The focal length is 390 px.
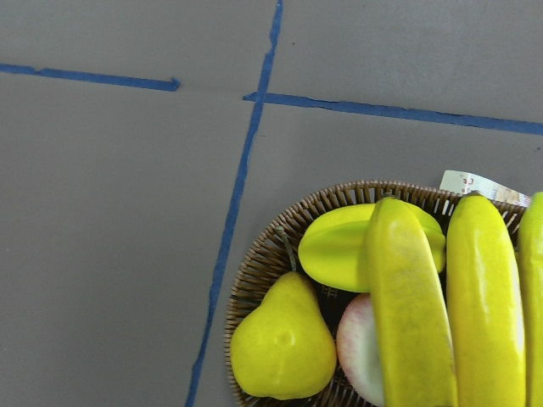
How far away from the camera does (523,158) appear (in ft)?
1.06

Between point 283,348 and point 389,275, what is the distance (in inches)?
3.36

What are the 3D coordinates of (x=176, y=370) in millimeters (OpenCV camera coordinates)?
(-87, 152, 355)

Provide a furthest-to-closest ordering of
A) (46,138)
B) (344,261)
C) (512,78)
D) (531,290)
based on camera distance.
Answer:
(46,138) → (512,78) → (344,261) → (531,290)

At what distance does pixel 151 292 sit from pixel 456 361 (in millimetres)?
266

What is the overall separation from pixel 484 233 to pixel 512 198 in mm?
102

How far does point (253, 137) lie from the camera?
374mm

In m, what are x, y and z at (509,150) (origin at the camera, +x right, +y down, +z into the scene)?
(0.197, -0.043, 0.326)

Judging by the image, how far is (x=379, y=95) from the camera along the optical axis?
1.167 ft

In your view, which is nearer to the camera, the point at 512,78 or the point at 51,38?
the point at 512,78

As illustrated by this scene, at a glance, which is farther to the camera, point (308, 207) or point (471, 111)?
point (471, 111)

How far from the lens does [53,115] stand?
0.43 meters

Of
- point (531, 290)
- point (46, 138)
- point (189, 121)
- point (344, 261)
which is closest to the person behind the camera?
point (531, 290)

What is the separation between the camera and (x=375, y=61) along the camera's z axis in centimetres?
36.1

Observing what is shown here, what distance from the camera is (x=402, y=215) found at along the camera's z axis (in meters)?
0.24

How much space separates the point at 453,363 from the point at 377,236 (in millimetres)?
80

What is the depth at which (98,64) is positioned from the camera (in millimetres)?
424

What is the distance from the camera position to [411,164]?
1.116 feet

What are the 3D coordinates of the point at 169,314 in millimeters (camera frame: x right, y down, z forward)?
(-96, 104, 365)

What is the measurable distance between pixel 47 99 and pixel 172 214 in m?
0.20

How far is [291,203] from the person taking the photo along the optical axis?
0.36m

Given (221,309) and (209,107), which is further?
(209,107)

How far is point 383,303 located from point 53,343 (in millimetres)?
331
